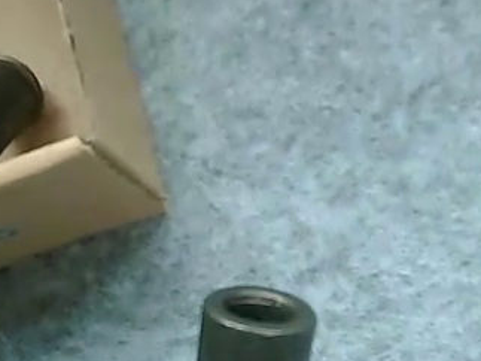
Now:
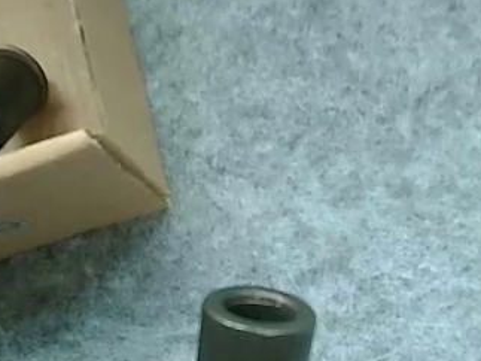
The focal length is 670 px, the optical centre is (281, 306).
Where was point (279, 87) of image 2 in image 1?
[273, 87]
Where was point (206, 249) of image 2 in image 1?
[204, 252]
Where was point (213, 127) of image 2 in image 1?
[209, 130]
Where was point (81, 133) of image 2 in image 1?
[74, 140]
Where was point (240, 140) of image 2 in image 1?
[236, 142]
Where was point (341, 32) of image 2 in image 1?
[333, 30]
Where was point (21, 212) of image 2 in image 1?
[19, 220]
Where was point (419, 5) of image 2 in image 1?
[410, 0]
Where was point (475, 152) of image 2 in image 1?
[471, 146]
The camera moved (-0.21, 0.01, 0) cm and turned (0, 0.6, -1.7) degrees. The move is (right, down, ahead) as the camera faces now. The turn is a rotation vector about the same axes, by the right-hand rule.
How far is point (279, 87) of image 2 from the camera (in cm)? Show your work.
In image 1: (273, 87)
Lens distortion: small
Without the rotation = (273, 87) rotated by (0, -0.6, 1.7) degrees = (272, 87)
Shift in x = 272 - 279 = -7 px, too small to triangulate
Depth ≈ 19.3 cm
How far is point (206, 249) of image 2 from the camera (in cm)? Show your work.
In image 1: (204, 252)
Lens distortion: small
Without the rotation = (204, 252) rotated by (0, -0.6, 1.7) degrees = (199, 250)
Shift in x = 199 - 206 = -7 px, too small to triangulate
Depth ≈ 19.1 cm
